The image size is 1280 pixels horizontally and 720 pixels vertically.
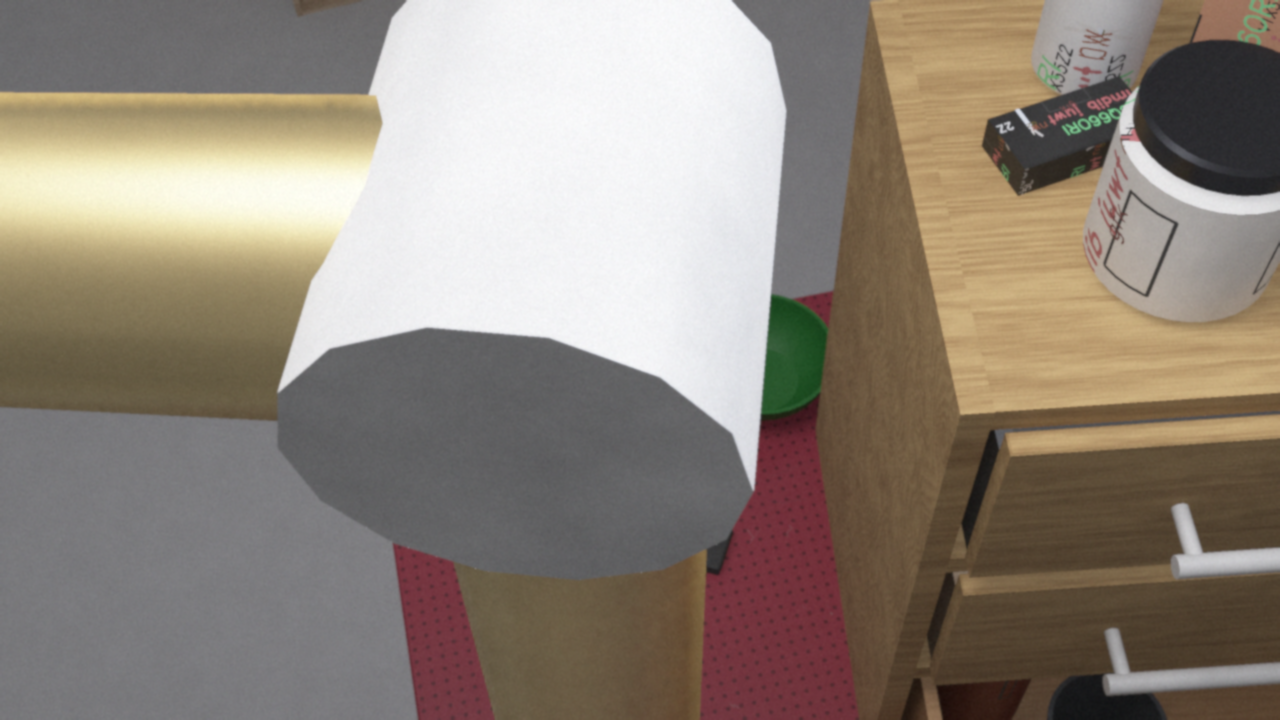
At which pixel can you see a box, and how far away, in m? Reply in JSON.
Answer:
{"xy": [1056, 136], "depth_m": 0.696}

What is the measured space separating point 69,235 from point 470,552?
0.11m

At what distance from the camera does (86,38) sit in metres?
2.37

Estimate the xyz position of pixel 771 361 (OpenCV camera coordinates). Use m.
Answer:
(0.103, 0.001, 1.165)

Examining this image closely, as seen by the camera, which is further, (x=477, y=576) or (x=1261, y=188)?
(x=1261, y=188)

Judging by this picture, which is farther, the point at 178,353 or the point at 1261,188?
the point at 1261,188

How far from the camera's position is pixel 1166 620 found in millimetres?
796

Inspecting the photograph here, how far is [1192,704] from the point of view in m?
0.98

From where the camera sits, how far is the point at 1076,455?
0.65 metres

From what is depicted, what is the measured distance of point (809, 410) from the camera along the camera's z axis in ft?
3.75

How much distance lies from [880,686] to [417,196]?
675 mm

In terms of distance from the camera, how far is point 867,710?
96.0 centimetres

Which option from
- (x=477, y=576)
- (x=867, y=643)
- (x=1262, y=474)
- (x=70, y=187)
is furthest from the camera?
(x=867, y=643)

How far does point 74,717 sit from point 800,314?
105.9 centimetres

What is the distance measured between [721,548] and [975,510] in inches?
14.28

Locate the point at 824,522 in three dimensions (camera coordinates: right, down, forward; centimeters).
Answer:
(13.5, 11.9, 108.7)

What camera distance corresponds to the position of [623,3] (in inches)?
12.62

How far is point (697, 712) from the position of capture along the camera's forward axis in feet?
1.76
